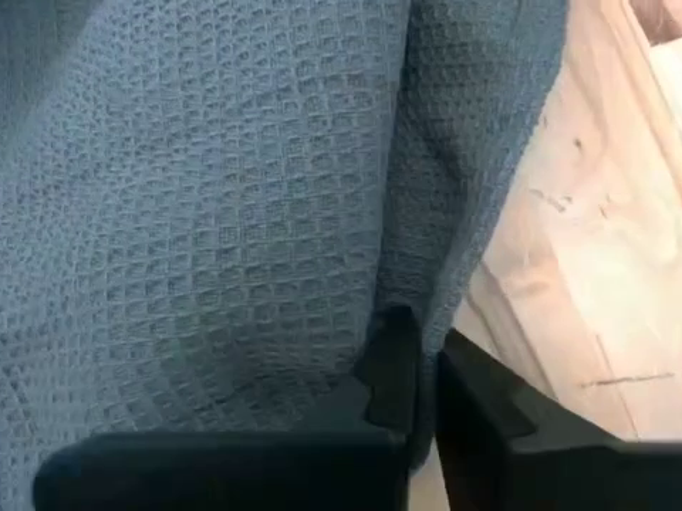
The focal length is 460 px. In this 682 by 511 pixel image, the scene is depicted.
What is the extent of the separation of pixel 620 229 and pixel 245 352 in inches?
3.75

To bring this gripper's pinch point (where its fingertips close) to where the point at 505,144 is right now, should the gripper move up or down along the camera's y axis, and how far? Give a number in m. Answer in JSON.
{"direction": "up", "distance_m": 0.046}

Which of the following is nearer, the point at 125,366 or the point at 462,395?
the point at 462,395

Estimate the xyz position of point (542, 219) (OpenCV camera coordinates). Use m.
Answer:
(0.051, -0.009, 0.114)

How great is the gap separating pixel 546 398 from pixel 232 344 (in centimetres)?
6.3

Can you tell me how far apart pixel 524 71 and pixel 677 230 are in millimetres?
55

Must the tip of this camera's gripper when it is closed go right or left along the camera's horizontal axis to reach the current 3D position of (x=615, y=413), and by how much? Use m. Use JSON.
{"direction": "right", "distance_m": 0.044}

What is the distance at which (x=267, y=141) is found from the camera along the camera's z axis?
0.104m

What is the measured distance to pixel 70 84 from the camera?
0.129m

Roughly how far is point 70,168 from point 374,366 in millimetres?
97

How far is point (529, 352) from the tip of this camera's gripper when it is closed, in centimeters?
2.6

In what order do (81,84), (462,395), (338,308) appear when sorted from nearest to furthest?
1. (462,395)
2. (338,308)
3. (81,84)

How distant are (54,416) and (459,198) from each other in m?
0.107

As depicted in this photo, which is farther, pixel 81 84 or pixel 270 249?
pixel 81 84

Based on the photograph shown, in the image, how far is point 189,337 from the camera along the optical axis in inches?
3.95

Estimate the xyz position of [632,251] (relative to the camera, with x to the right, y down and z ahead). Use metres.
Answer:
(0.073, -0.001, 0.109)

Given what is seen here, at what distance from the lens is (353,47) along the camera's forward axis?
0.104 m

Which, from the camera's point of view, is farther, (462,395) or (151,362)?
(151,362)

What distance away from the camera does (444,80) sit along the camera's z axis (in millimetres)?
115

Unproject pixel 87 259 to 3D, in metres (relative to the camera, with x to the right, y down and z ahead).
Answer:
(-0.059, 0.001, 0.112)

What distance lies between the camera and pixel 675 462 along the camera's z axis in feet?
0.109

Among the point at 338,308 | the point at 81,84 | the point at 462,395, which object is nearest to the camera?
the point at 462,395

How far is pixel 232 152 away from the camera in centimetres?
10.6

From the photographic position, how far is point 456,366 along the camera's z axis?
0.257 feet

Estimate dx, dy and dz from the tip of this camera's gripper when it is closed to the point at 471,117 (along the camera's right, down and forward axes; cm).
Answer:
(1.2, -5.3, 0.4)

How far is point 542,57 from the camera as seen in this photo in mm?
112

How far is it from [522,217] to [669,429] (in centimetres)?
6.0
